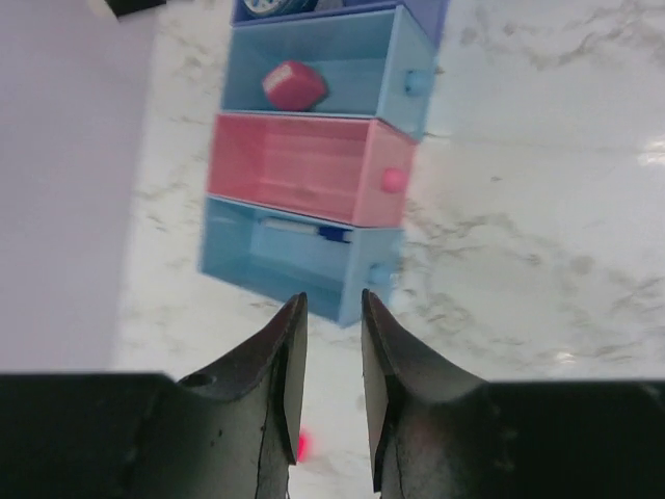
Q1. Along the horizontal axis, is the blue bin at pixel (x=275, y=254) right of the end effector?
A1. no

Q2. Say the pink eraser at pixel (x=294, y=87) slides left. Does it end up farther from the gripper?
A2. yes

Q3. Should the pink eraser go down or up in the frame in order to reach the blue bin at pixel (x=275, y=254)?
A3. down

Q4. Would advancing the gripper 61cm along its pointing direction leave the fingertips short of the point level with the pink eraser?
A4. no

